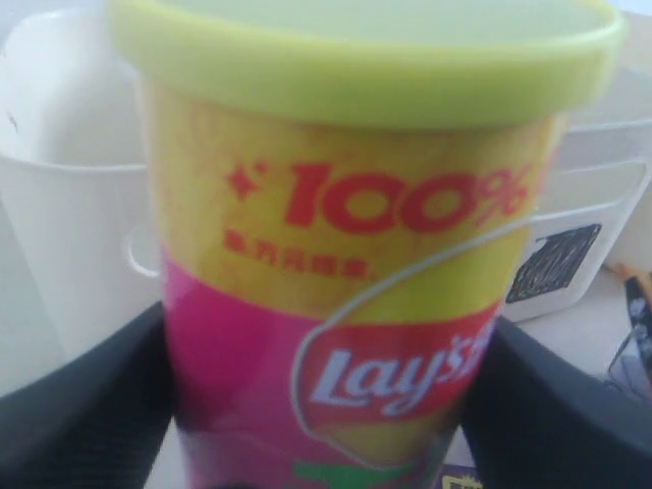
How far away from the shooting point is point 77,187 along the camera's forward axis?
17.2 cm

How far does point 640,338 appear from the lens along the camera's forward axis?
0.685 ft

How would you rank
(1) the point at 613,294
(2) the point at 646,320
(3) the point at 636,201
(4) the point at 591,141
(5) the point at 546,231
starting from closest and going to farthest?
1. (2) the point at 646,320
2. (4) the point at 591,141
3. (5) the point at 546,231
4. (3) the point at 636,201
5. (1) the point at 613,294

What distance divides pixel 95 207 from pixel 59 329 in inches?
3.89

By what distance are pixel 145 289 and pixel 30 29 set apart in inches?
8.56

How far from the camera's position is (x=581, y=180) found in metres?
0.282

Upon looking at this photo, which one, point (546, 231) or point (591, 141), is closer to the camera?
point (591, 141)

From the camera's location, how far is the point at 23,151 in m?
0.254

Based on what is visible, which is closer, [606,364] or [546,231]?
[546,231]

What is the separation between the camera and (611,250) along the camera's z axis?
0.378m

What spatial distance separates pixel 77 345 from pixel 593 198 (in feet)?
0.923

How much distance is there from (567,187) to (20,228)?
0.270 meters

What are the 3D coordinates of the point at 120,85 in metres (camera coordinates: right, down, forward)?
(-0.154, -0.104, 0.382)

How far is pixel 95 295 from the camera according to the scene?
8.15 inches

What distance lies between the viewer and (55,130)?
1.118ft

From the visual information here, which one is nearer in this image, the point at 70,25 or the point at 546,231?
the point at 546,231

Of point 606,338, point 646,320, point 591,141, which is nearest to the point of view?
point 646,320

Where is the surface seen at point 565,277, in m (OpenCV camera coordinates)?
(0.150, 0.034, 0.313)

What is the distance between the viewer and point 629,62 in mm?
487

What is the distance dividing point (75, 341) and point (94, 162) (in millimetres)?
208

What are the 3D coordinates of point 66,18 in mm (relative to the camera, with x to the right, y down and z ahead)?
(-174, -137, 343)

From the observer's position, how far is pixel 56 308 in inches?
8.95

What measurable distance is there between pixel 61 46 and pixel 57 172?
0.698ft
